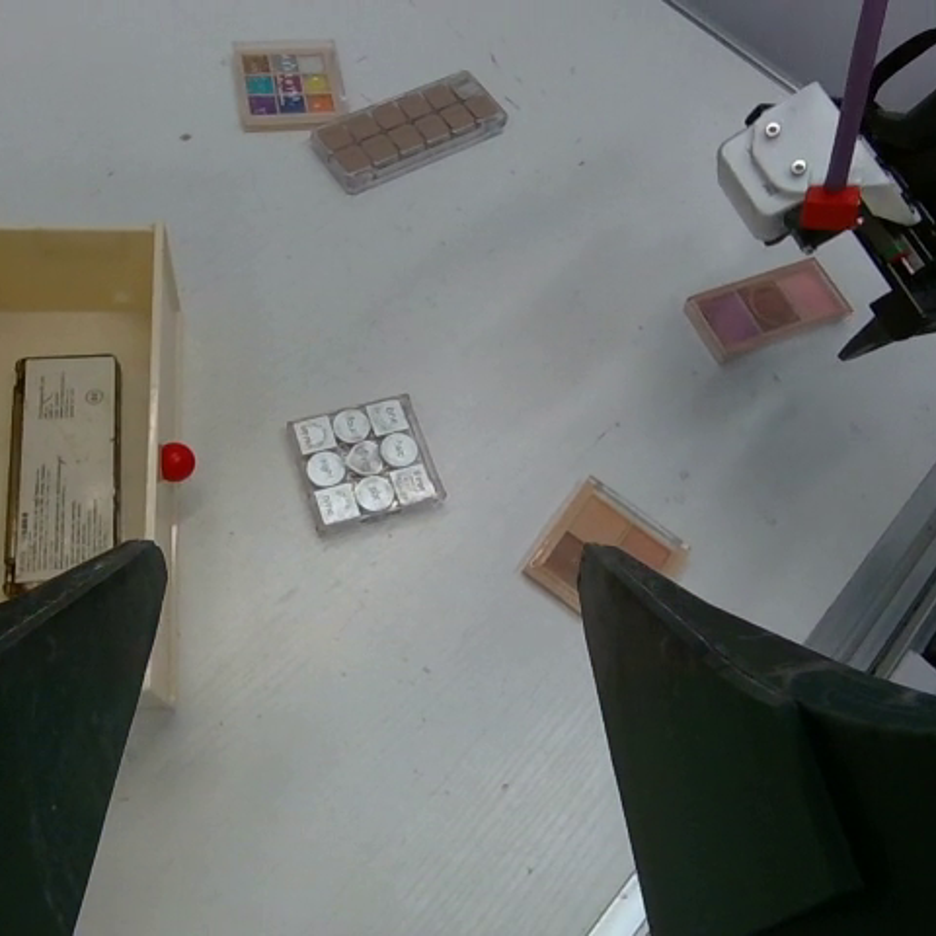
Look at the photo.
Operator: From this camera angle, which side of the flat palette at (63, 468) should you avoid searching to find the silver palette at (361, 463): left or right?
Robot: left
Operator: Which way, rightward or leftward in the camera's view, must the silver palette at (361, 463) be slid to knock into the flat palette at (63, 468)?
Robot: leftward
